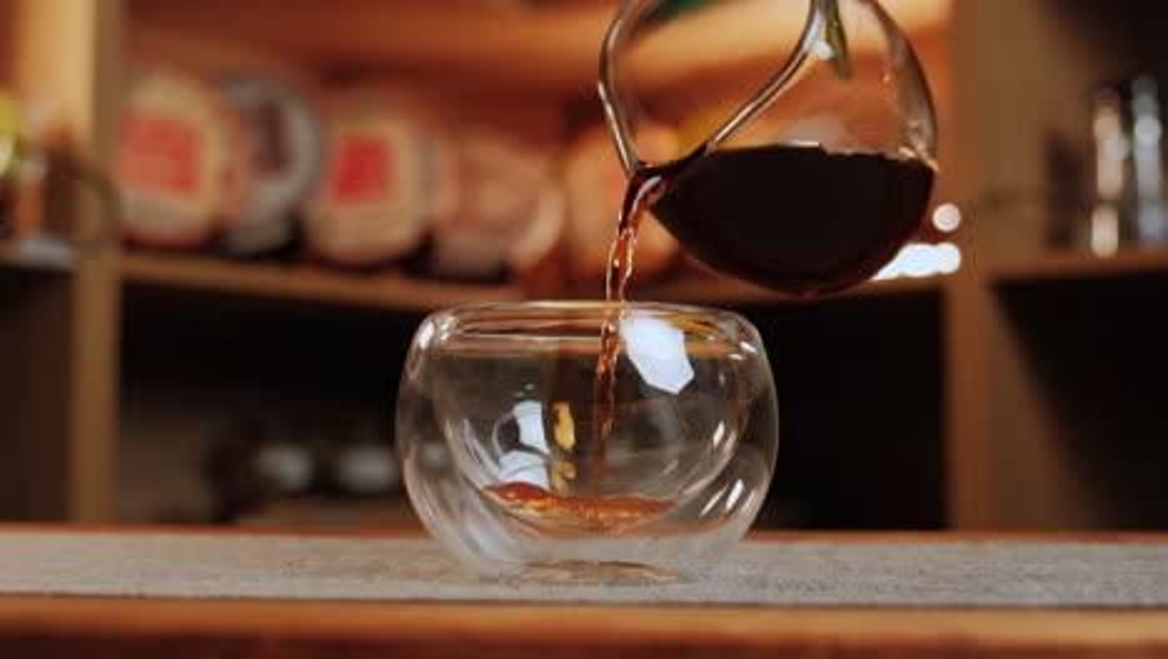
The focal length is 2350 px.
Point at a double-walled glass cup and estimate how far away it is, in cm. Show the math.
Location: (577, 448)
Endpoints: (398, 433), (777, 438)
Apparent span = √((777 − 398)² + (438 − 433)²) = 379 px
Actual span ≈ 7.5 cm
Distance from the camera = focal length × actual span ÷ apparent span = 2350 × 7.5 ÷ 379 = 46.5 cm
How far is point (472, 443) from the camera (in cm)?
46.7
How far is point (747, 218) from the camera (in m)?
0.531
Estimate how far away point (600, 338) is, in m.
0.461
